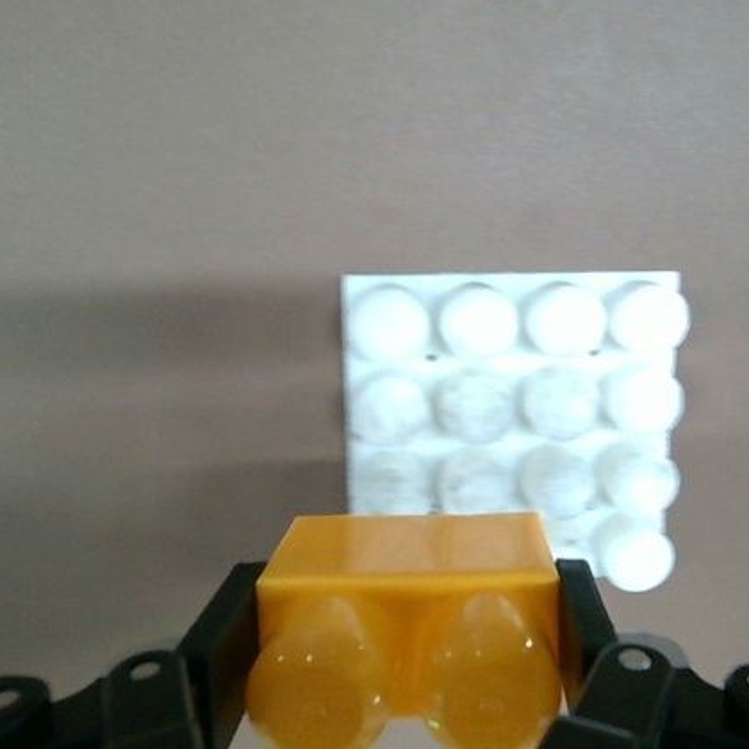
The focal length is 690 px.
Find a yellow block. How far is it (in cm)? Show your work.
Position in the image: (393, 616)
Edges: (261, 631), (557, 631)
Size in the image = 557 - 261 = 296 px
Real size: about 5.9 cm
Depth = focal length * real size / size in the image = 690 * 5.9 / 296 = 13.8 cm
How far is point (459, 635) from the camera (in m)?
0.130
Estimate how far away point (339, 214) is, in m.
0.251
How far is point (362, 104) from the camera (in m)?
0.245
